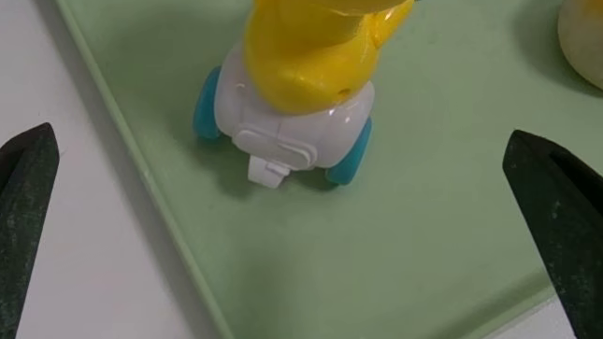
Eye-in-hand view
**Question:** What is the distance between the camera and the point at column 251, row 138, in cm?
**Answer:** Around 18.4 cm.

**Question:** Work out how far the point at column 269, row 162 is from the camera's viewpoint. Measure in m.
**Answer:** Looks like 0.189 m.

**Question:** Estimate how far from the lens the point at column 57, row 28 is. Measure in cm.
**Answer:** The camera is 22.5 cm from the point at column 57, row 28.

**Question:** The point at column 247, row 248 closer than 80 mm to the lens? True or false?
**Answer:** False

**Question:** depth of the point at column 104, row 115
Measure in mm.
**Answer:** 212 mm from the camera.

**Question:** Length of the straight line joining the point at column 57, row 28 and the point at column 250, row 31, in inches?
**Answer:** That's roughly 3.6 in.

